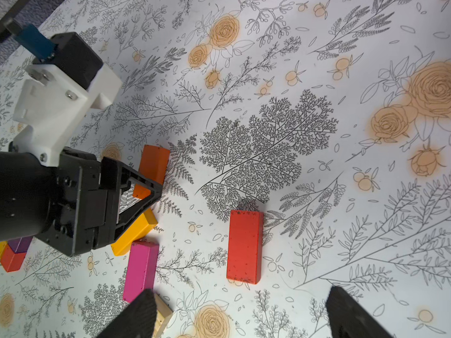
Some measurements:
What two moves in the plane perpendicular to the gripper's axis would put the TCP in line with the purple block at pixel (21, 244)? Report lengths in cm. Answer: 33.7 to the left and 14.2 down
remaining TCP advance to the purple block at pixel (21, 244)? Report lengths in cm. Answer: 18.3
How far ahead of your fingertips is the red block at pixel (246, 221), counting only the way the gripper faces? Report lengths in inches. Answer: 3.9
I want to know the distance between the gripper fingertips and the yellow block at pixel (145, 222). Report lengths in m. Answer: 0.181
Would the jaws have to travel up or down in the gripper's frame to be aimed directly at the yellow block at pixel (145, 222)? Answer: down
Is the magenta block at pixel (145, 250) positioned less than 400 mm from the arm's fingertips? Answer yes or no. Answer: Yes
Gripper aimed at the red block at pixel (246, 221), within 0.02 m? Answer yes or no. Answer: No
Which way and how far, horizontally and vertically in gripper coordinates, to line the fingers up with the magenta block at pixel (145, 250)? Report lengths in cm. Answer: 10.6 to the left and 8.4 down
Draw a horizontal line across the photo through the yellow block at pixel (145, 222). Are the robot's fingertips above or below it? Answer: Below
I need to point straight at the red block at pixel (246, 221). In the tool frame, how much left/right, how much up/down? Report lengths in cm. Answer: 0.5 to the right and 3.4 down
